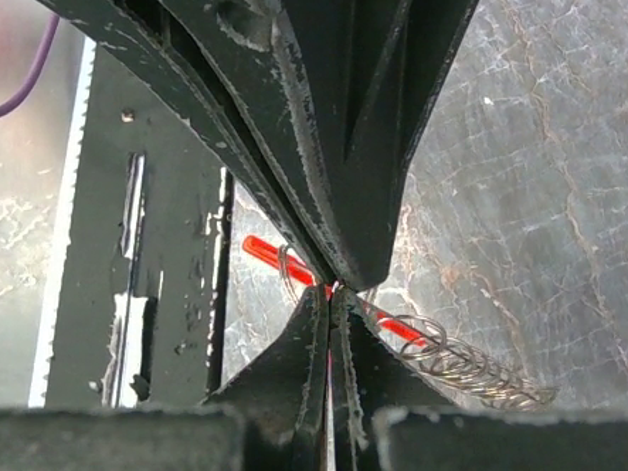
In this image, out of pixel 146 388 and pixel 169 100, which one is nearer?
pixel 169 100

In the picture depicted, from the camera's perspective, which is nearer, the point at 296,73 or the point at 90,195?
the point at 296,73

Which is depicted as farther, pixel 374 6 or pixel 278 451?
pixel 374 6

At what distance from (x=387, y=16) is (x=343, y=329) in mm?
58

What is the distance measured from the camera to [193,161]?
1.339ft

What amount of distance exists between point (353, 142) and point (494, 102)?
0.856ft

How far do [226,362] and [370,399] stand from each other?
11.64 inches

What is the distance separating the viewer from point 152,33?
0.315ft

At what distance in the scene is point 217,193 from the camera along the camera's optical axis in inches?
15.63

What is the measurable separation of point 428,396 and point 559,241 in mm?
268

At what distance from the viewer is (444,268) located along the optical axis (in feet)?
1.111

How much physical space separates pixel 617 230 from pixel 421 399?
0.277 m

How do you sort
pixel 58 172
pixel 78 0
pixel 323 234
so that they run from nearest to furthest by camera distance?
pixel 78 0 → pixel 323 234 → pixel 58 172

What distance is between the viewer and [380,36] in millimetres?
112

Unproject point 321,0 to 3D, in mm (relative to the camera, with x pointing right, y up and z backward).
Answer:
(1, 41, -106)

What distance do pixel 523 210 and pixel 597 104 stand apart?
0.073 metres

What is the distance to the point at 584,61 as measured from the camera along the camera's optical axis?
34.3 cm

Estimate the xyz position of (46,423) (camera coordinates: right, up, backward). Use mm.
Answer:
(-15, -10, -34)

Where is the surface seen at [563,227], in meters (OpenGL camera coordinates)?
(0.134, 0.004, -0.324)

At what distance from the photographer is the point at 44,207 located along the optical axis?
437 mm

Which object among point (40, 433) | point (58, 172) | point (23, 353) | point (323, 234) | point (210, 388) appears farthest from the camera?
point (58, 172)

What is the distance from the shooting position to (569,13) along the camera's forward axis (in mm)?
353

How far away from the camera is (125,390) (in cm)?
38.1
